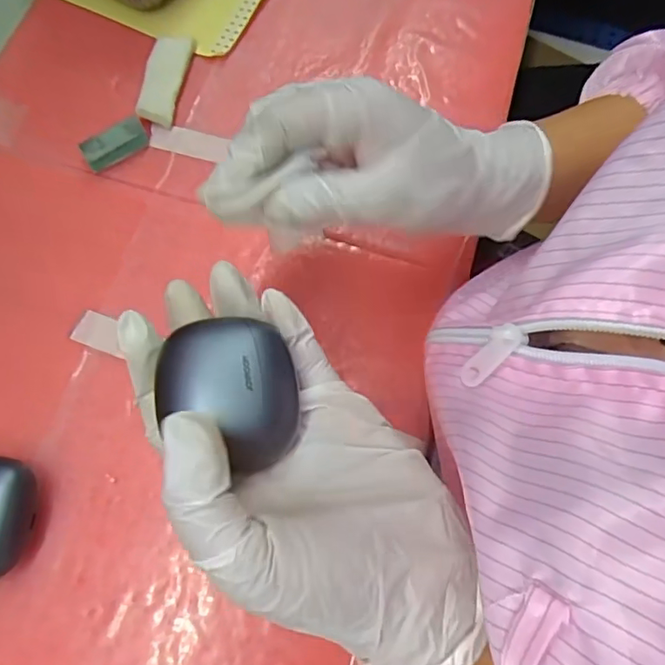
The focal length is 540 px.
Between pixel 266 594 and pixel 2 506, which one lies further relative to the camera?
pixel 2 506

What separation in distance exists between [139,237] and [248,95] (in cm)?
12.8

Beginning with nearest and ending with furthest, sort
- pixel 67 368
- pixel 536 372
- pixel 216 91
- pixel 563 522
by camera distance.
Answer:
pixel 563 522 < pixel 536 372 < pixel 67 368 < pixel 216 91

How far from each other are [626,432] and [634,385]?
0.051ft

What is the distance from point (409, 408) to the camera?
0.308 m

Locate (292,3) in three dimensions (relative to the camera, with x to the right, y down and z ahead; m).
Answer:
(-0.029, -0.242, 0.397)

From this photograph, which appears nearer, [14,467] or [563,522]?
[563,522]

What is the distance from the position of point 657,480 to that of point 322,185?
15.4cm

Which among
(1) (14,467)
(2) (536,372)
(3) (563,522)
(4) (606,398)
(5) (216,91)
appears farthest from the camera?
(5) (216,91)

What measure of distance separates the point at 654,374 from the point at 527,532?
0.194 ft

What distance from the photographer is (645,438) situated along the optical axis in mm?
153

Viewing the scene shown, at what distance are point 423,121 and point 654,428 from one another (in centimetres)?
14.8

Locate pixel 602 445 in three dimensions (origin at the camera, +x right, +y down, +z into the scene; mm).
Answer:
(80, 33, 159)

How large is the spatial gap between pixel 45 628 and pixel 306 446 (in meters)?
0.173

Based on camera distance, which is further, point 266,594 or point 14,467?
point 14,467

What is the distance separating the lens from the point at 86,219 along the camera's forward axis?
0.327m

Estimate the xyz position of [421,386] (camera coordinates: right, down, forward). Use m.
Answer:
(0.052, 0.031, 0.314)

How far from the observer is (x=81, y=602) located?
10.36 inches

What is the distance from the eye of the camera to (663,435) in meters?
0.150

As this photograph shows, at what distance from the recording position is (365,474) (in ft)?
0.634

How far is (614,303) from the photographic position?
0.182 meters

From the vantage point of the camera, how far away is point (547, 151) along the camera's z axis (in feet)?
0.862

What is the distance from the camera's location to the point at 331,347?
0.314 meters
